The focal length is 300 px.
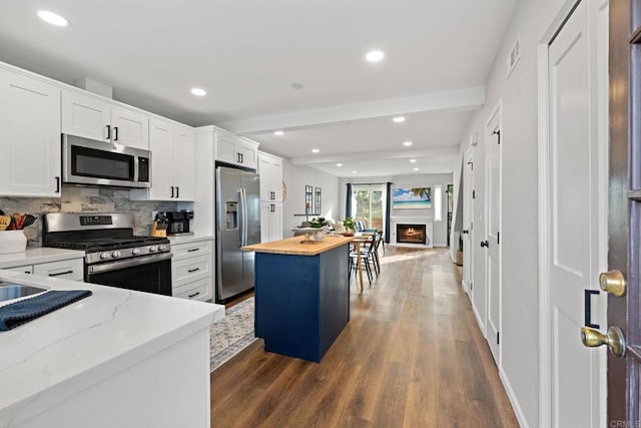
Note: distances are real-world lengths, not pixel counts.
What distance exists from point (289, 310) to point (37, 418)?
201 centimetres

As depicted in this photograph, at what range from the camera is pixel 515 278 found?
1873mm

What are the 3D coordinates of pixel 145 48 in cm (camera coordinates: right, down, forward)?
(-138, -131, 234)

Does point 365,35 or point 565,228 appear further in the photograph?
point 365,35

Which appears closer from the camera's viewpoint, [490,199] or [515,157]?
[515,157]

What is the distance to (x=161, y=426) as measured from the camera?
796 mm

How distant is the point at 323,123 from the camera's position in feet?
12.5

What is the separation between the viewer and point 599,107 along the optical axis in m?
0.93

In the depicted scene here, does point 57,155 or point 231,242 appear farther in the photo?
point 231,242

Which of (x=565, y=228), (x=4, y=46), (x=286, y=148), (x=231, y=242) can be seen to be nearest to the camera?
(x=565, y=228)

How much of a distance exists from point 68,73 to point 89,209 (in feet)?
4.28

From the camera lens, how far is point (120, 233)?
3301 mm

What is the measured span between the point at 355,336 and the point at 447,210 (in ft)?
26.2

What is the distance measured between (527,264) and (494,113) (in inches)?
56.1

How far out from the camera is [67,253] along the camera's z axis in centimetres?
232

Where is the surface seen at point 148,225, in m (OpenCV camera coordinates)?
(-2.15, 0.14, 3.70)

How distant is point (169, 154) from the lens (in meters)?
3.57

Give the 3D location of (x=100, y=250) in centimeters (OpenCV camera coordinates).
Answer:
(-187, 31, 251)

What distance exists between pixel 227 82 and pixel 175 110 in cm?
124

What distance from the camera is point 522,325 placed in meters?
1.74

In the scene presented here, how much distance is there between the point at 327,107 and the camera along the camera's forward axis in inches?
146

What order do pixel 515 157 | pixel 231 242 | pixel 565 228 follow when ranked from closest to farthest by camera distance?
pixel 565 228
pixel 515 157
pixel 231 242

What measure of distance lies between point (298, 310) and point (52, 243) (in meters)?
2.33
